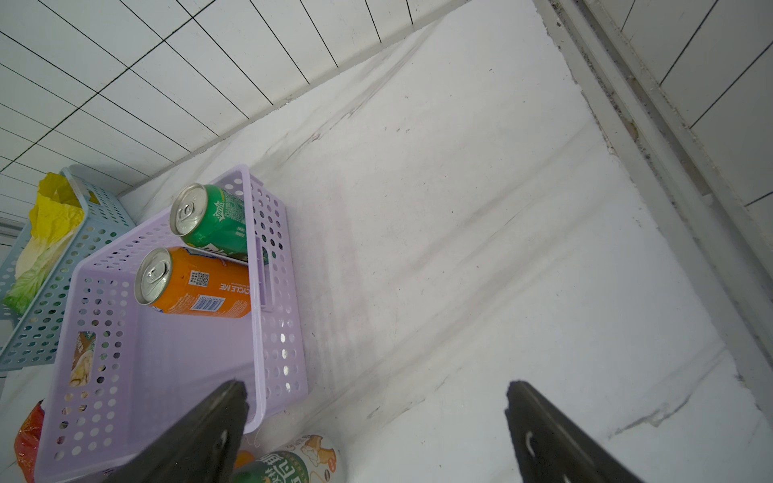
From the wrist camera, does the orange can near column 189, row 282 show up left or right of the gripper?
Left, I think.
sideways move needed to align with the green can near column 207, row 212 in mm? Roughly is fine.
About 171 millimetres left.
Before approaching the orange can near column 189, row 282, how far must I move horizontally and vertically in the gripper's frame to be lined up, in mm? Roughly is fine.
Shift 192 millimetres left and 70 millimetres down.
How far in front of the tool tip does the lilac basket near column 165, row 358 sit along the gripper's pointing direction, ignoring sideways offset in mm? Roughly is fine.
Around 216 millimetres to go.
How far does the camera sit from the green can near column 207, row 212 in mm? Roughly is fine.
About 270 millimetres.
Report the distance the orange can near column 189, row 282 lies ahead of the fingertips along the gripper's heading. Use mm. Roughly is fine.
Around 165 millimetres to go.
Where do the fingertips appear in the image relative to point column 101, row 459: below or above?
In the image, the fingertips are above point column 101, row 459.
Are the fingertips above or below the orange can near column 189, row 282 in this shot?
In the shot, the fingertips are below the orange can near column 189, row 282.
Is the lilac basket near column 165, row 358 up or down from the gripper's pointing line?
It's down in the gripper's frame.
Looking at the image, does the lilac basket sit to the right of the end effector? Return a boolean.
false
